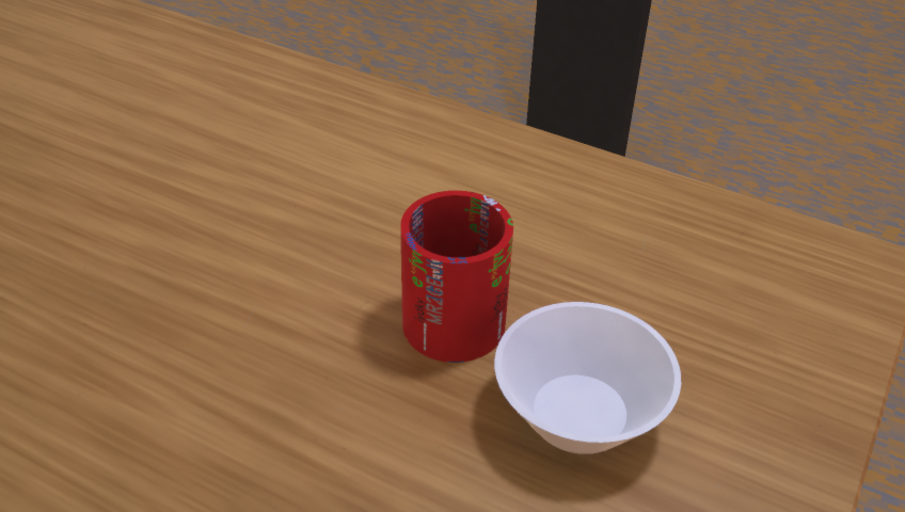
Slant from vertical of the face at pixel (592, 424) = 90 degrees
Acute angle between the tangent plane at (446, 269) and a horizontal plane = 90 degrees
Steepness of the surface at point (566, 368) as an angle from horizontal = 60 degrees
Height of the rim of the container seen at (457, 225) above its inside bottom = 3 inches
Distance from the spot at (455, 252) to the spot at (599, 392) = 4 inches
